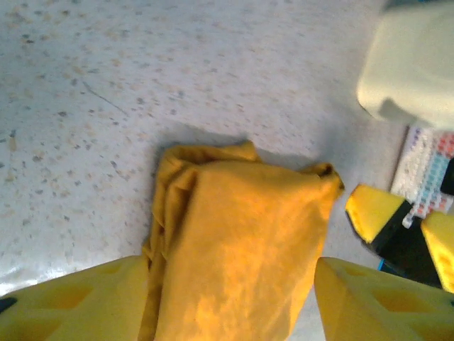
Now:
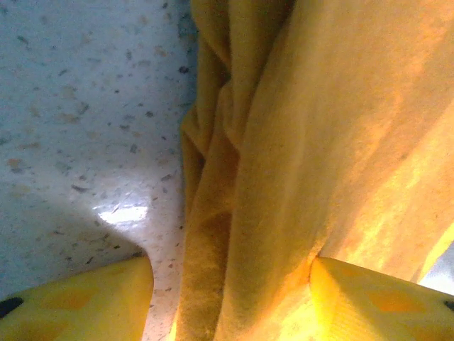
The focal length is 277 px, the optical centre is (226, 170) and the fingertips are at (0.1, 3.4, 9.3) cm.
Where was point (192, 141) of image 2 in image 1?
[146, 254]
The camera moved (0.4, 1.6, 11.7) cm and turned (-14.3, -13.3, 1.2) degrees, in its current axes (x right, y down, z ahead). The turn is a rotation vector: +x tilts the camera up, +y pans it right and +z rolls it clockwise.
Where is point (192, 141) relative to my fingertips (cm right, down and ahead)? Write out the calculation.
In image 1: (146, 254)
Lens distortion: small
Without the rotation = (146, 254) rotated by (14.3, 13.3, -1.2) degrees = (215, 181)
Shift in y = 181 − 141 = 40 px
Pixels from centre = 181 − 170 = 11 px
Depth = (focal length × move down − pixels from centre × move ahead) ÷ shift = (277 × 1.6 − 11 × 11.7) ÷ 40 = (443.2 − 128.7) ÷ 40 = 314.5 ÷ 40 = 7.9 cm
Right of the camera = (x − centre x) × depth ÷ focal length = (192 − 226) × 7.9 ÷ 277 = -1.0 cm
Down from the camera = (y − centre y) × depth ÷ focal length = (141 − 170) × 7.9 ÷ 277 = -0.8 cm
From the fingertips = (right, down, depth) − fingertips = (-1.0, -0.8, 7.9) − (0.1, 3.4, 9.3) = (-1.1, -4.2, -1.4) cm
Between the fingers? no
